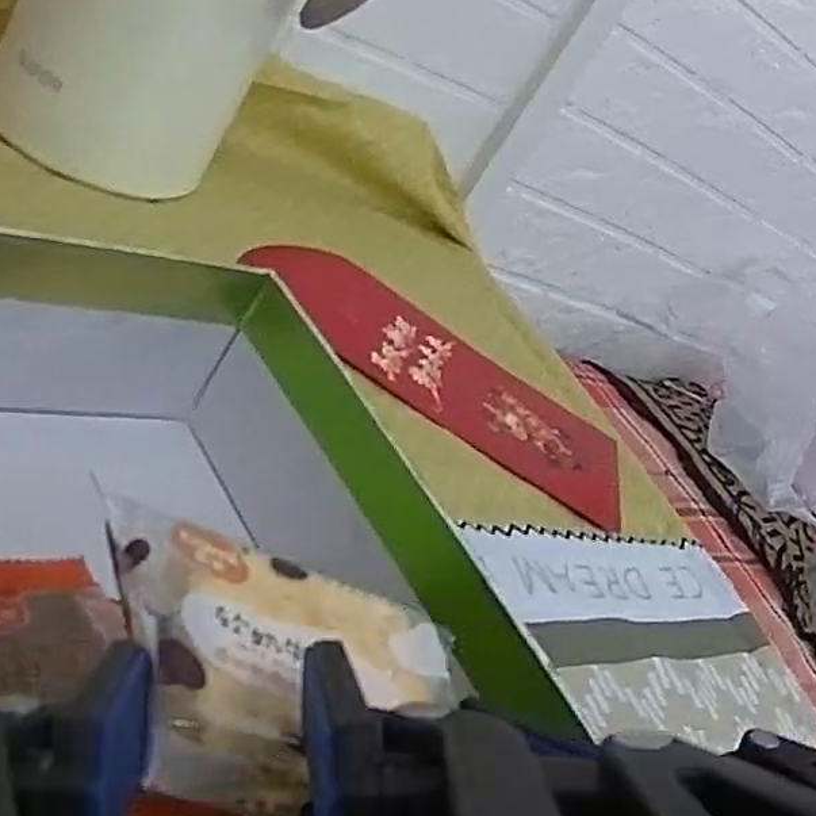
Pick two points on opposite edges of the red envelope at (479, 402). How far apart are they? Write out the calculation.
Real size: about 22.5 cm
Edges: (254, 249), (619, 497)
Size in the image = sqrt((619 - 254)^2 + (497 - 249)^2) = 441 px
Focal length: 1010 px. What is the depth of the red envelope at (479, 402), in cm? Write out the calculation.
Distance = focal length * real size / size in the image = 1010 * 22.5 / 441 = 51.5 cm
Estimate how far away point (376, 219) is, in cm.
62.8
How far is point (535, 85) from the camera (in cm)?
67.8
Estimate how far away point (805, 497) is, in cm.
85.2
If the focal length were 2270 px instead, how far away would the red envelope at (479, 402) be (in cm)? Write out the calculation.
Distance = focal length * real size / size in the image = 2270 * 22.5 / 441 = 115.8 cm
